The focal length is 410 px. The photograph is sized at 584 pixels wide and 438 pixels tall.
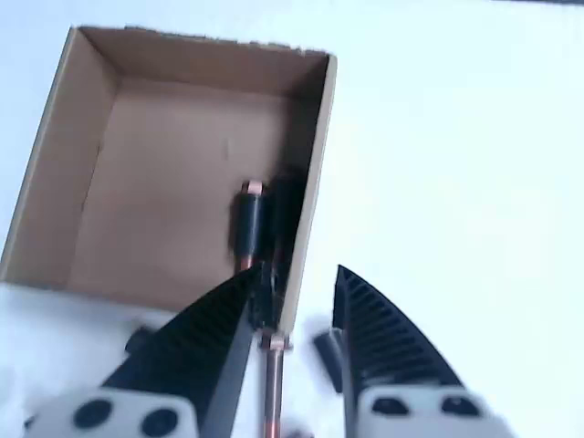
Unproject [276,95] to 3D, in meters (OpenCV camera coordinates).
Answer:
(-0.015, -0.082, 0.271)

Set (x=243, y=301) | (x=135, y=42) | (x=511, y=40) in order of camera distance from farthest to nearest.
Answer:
(x=511, y=40), (x=135, y=42), (x=243, y=301)

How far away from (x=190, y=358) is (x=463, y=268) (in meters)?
0.196

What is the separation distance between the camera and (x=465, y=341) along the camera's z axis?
0.775 ft

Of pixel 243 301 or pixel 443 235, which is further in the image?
pixel 443 235

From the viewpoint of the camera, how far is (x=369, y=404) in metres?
0.076

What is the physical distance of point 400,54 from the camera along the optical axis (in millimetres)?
277

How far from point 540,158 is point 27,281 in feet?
1.010

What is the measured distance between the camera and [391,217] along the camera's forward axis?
10.00 inches

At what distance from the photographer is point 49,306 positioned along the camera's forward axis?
0.838 ft

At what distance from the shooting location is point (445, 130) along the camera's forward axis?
26.3cm

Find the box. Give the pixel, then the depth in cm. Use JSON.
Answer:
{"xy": [83, 182], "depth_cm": 26.2}

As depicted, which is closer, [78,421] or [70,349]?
[78,421]

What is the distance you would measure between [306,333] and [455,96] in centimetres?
17.8

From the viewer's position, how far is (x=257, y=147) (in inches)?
10.48

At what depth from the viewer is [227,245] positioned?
10.00 inches

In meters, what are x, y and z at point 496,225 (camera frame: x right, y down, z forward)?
(0.118, 0.004, 0.249)
